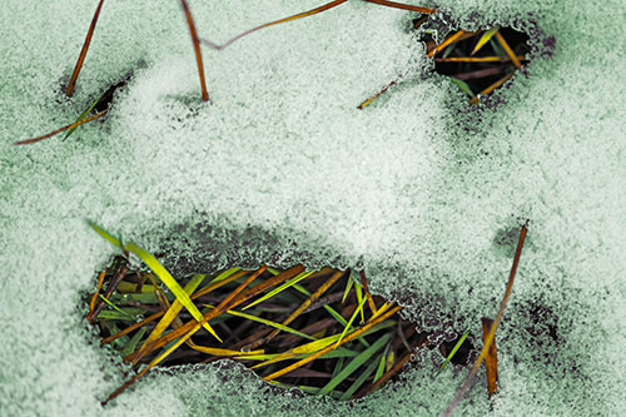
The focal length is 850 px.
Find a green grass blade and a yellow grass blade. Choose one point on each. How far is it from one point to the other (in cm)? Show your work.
Green grass blade: at (268, 323), depth ≈ 37.6 cm
Yellow grass blade: at (332, 347), depth ≈ 37.7 cm
Difference across the image ≈ 3.0 cm
Depth difference = 37.7 - 37.6 = 0.1 cm
Straight-line distance = sqrt(difference across the image^2 + depth difference^2) = sqrt(3.0^2 + 0.1^2) = 3.0 cm
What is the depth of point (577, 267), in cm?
35.8
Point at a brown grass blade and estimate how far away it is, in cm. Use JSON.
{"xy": [493, 326], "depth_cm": 35.3}
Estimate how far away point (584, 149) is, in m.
0.359
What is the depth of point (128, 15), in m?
0.366
